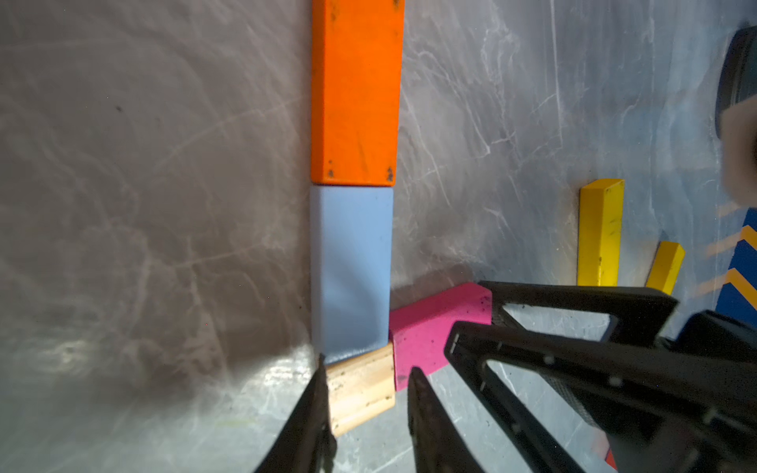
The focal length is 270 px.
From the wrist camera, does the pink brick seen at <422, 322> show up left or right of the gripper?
Right.
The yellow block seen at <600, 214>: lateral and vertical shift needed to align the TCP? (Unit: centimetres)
Right 15.8cm, up 1.7cm.
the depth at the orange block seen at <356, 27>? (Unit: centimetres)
About 8.3cm.
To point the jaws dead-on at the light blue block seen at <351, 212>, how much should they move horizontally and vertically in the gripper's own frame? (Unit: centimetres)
Left 0.7cm, up 5.3cm.
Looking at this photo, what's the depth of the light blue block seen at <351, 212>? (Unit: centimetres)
About 9.2cm.
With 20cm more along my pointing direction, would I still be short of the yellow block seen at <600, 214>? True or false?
False.
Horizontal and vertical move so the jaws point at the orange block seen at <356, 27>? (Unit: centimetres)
Left 0.4cm, up 10.4cm.
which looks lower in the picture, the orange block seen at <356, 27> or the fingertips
The fingertips.
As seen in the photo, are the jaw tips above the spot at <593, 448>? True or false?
True.
